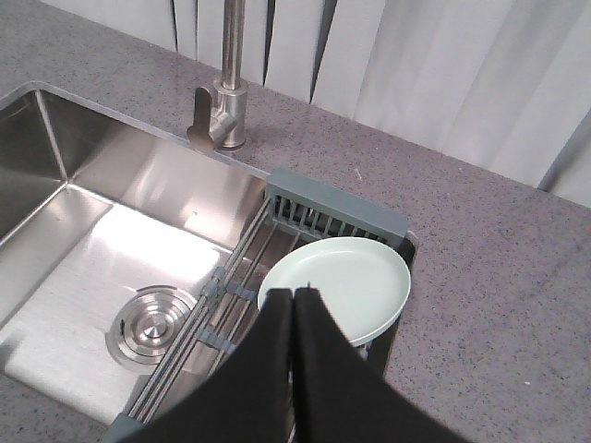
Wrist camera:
How far into the scene is the drying rack seen at [222, 305], counting from the camera?
a. 0.81 m
b. 0.56 m
b

Estimate how far from the lens pixel [381, 130] is.
a. 0.71 m
b. 0.33 m
c. 1.49 m
d. 0.16 m
a

Compute the depth of the plate seen at [351, 286] in camera coordinates.
a. 0.97 m
b. 0.56 m
b

How far into the scene is pixel [261, 105], counting from the camera?
a. 0.25 m
b. 0.70 m
c. 0.42 m
b

How far away from the viewer does pixel [312, 320] sit?
a. 0.05 m
b. 0.10 m
b

How far is pixel [246, 71] from me, looking through this camera?
a. 6.20 m
b. 3.04 m
c. 1.49 m
d. 0.73 m
d

How far off is pixel [242, 369] from whoever took this picture?
a. 0.04 m
b. 0.08 m
c. 0.02 m
b

pixel [347, 58] further than 1.3 m from cam
a. Yes
b. No
b

